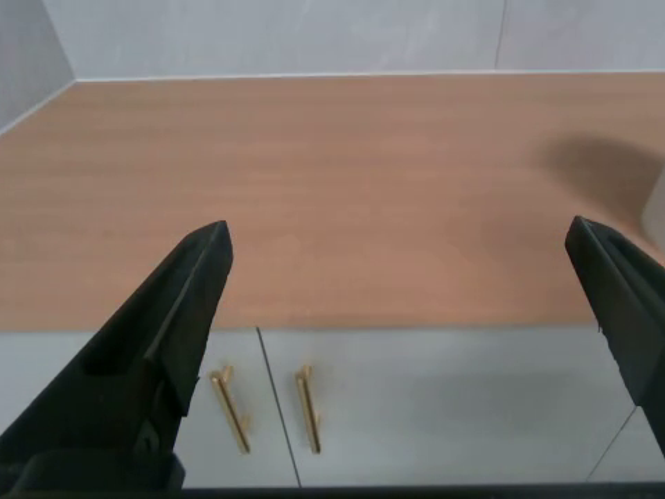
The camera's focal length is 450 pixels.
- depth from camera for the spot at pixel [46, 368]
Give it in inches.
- 18.0 in.
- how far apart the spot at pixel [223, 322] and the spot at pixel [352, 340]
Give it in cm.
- 11.3 cm.
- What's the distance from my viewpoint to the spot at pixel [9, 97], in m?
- 0.723 m.
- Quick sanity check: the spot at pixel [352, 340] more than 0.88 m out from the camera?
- No.
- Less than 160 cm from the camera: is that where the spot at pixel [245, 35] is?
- Yes.
